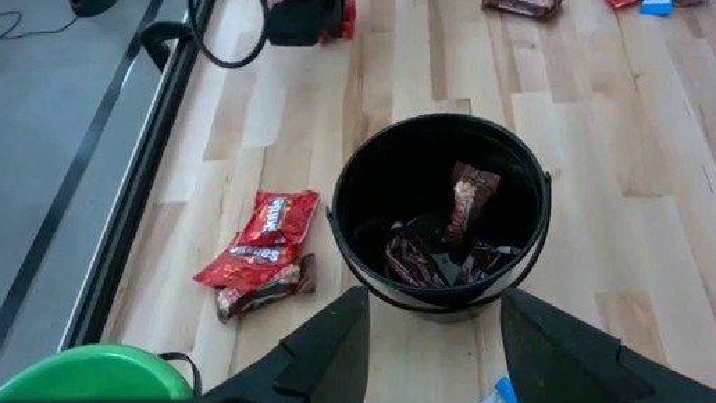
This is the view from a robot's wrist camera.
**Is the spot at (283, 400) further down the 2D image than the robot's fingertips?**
Yes.

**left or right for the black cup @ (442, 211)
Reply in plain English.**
Measured against the claw, the black cup @ (442, 211) lies right.

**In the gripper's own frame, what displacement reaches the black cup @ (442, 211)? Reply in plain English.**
The hand-frame displacement from the fingertips to the black cup @ (442, 211) is 3.1 cm to the right, 7.1 cm down and 29.4 cm forward.

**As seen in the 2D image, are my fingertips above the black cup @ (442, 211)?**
No.

